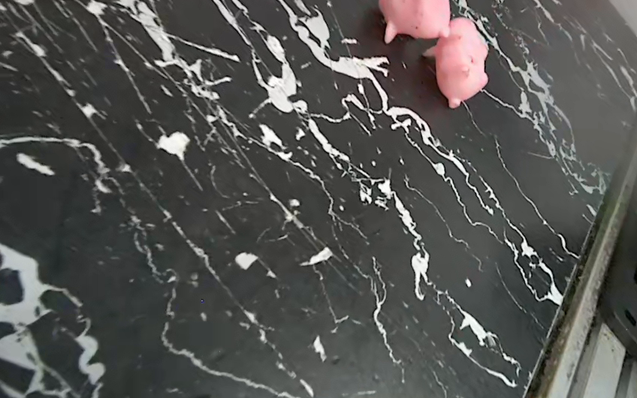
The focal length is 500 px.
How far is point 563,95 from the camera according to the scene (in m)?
0.366

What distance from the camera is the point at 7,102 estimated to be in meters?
0.196

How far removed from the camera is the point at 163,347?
0.187 meters

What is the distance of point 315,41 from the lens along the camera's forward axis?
0.880 ft

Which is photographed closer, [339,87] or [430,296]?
[430,296]

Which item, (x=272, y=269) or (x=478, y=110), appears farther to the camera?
(x=478, y=110)

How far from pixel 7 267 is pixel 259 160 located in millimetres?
88

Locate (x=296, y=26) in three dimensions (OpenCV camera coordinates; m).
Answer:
(-0.010, -0.085, 0.267)

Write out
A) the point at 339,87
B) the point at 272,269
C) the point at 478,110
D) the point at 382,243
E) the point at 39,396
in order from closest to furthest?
1. the point at 39,396
2. the point at 272,269
3. the point at 382,243
4. the point at 339,87
5. the point at 478,110

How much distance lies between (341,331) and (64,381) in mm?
90

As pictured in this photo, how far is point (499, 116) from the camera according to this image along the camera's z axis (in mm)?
317

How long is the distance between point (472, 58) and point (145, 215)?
191mm

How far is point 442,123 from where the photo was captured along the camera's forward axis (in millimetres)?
288

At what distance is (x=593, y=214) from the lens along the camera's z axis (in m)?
0.325

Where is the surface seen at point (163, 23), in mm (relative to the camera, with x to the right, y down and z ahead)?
(-64, -72, 233)

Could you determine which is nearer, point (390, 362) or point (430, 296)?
point (390, 362)

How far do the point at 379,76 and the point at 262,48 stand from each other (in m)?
0.067

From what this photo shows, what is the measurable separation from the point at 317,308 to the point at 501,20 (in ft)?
0.882

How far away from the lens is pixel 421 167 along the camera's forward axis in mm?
268

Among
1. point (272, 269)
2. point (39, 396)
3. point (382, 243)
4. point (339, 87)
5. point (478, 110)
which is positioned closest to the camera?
point (39, 396)

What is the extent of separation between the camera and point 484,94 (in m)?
0.319

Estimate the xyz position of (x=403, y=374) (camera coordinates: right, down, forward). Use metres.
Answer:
(0.037, 0.068, 0.219)

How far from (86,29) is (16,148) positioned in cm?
5.3
